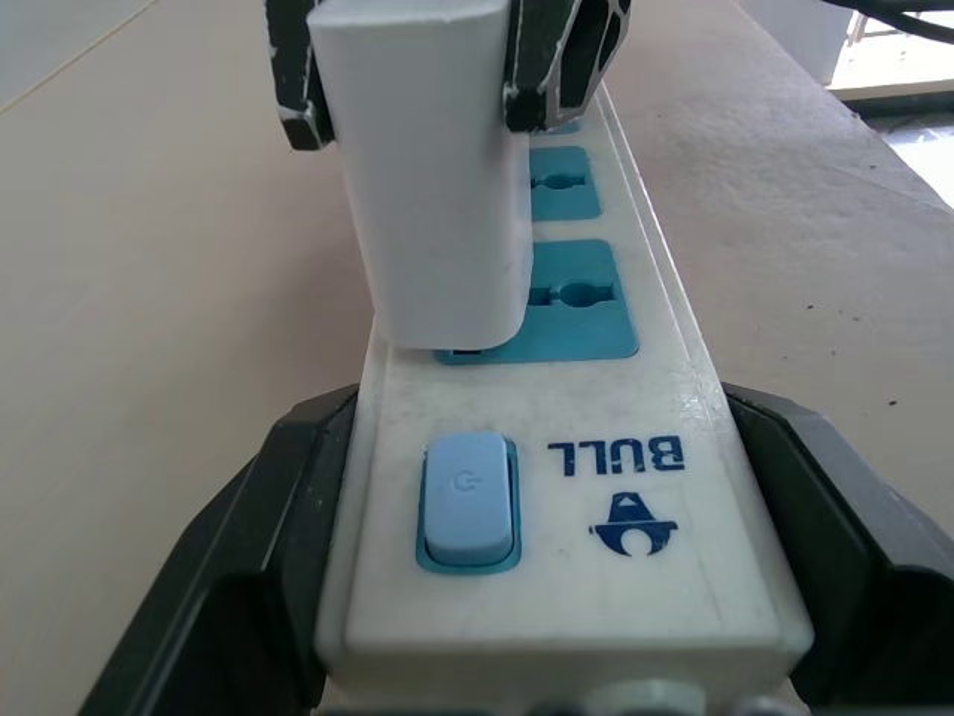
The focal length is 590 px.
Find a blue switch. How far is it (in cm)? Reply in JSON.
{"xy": [470, 497], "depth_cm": 7.4}
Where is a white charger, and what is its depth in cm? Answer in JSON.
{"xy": [430, 163], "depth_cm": 6.6}
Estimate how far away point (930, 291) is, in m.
0.14
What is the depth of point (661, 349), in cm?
9.3
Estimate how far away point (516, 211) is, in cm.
7.4
